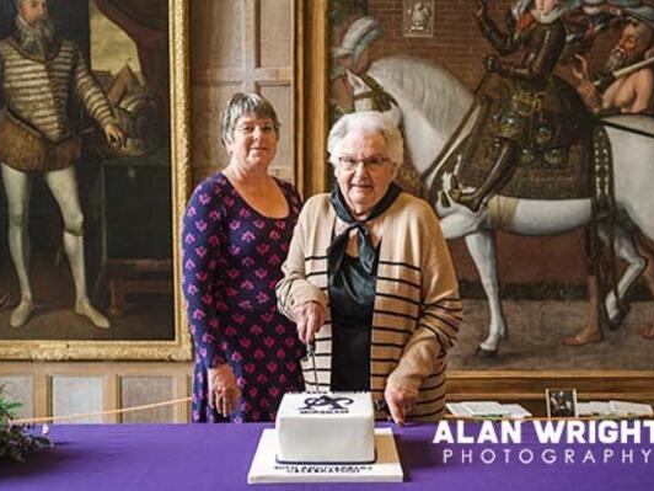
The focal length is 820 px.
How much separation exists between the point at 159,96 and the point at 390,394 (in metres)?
2.50

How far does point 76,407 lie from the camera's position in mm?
4372

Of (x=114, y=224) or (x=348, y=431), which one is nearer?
(x=348, y=431)

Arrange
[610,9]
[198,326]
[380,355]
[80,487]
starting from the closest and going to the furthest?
[80,487]
[380,355]
[198,326]
[610,9]

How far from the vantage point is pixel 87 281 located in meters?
4.30

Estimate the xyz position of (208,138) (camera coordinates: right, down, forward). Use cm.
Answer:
(-61, -55, 423)

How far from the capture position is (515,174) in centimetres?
423

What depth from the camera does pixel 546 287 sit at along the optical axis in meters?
4.26

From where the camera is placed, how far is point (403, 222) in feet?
7.76

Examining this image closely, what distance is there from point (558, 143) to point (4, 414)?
309 centimetres

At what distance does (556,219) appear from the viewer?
4252 mm

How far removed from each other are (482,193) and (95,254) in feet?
6.65

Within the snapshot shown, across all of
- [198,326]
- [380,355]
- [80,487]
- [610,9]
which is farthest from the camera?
[610,9]

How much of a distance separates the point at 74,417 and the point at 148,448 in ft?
8.16

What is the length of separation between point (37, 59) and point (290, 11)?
1305 millimetres

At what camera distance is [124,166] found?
4.23 m

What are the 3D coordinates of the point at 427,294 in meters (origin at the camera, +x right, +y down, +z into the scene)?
(0.29, 0.14, 2.36)

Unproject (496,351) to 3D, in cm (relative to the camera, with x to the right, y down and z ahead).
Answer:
(88, 55, 428)

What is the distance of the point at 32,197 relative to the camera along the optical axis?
427 centimetres

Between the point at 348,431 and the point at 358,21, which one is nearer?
the point at 348,431

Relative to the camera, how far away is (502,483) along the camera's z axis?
179cm

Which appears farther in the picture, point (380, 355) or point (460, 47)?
point (460, 47)

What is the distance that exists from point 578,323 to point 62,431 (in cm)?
287
